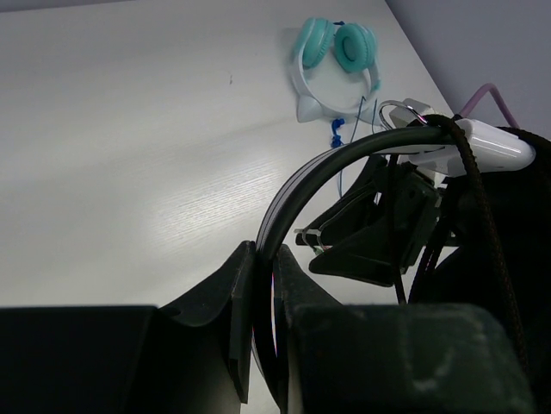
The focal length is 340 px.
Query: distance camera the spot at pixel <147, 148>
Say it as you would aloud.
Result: fifty centimetres
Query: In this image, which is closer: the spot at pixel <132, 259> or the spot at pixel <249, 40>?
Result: the spot at pixel <132, 259>
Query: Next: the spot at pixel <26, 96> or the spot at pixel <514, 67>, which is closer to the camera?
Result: the spot at pixel <26, 96>
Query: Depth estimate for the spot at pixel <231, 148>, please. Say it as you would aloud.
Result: fifty-four centimetres
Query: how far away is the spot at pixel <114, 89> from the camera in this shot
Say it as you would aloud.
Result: fifty-one centimetres
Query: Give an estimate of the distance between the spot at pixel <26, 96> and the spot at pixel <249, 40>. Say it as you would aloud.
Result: thirty-seven centimetres
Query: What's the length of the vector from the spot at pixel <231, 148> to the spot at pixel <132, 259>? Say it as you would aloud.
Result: twenty-two centimetres
